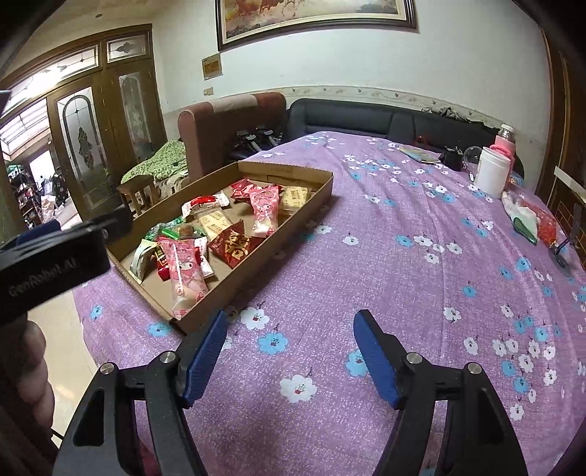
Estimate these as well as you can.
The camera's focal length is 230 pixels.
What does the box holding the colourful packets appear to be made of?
The box appears to be made of cardboard.
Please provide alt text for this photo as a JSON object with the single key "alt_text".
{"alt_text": "A black gripper above a table with a purple floral covering, on which a box of packaged items stands, with doors and a framed picture in the background."}
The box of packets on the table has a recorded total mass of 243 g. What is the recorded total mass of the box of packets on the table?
The recorded total mass of the box of packets is 243 g.
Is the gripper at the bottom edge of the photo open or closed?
It is open.
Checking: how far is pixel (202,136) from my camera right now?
approx. 46.8 inches
